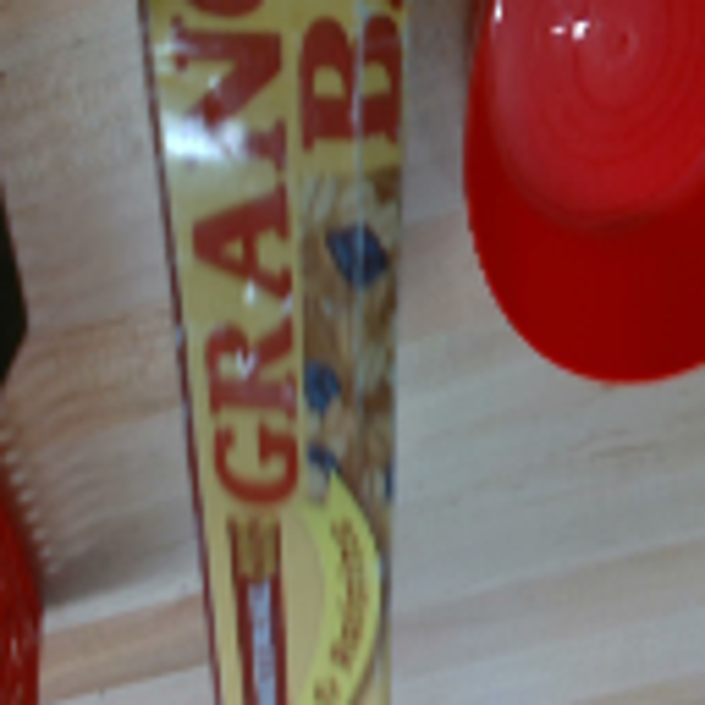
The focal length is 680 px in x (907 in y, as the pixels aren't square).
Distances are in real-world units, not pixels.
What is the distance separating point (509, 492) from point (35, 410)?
0.647ft

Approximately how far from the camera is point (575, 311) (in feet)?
0.751

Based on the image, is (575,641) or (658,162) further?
(575,641)

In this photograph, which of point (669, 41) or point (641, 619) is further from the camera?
point (641, 619)

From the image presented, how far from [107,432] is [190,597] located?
0.247 ft

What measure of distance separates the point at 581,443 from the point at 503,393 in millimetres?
41

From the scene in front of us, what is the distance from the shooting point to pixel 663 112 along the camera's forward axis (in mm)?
231

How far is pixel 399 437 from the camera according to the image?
0.285 m

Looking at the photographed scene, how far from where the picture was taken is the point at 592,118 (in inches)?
9.08

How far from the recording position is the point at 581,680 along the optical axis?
13.95 inches

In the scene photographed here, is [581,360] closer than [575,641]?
Yes

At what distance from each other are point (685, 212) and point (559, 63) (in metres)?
0.062

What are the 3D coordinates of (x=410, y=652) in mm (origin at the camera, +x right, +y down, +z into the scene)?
(28, 113, 341)

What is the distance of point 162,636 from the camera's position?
0.321 metres

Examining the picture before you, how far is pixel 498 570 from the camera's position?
1.050 feet

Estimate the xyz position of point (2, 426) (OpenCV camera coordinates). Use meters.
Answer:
(-0.137, 0.022, 0.268)

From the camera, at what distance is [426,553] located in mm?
314
